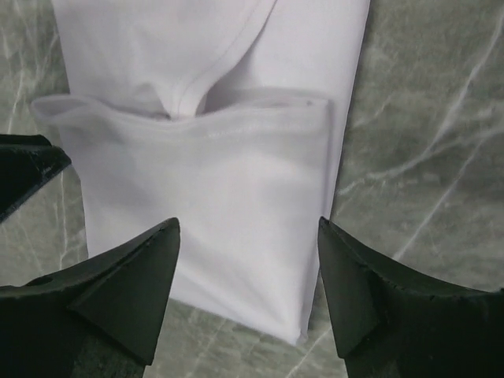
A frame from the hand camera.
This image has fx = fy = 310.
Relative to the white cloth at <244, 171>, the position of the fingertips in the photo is lower.
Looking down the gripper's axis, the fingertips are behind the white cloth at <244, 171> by 5.9 cm.
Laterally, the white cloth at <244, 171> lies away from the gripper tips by 0.4 cm to the left.
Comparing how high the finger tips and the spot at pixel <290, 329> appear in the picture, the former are higher.
